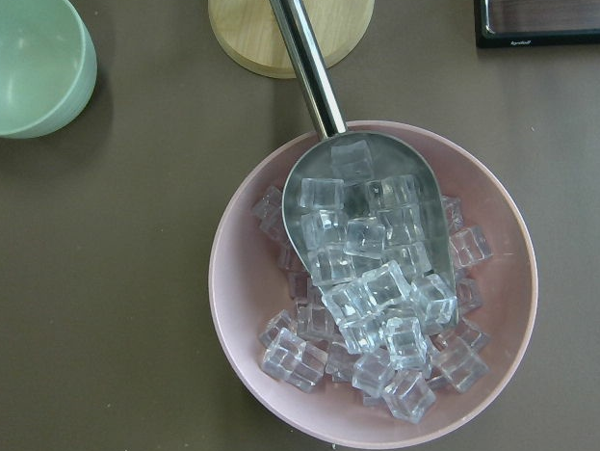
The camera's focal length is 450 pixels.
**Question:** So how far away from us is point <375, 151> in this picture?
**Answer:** ~276 mm

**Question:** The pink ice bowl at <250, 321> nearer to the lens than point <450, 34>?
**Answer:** yes

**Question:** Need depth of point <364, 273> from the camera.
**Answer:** ~280 mm

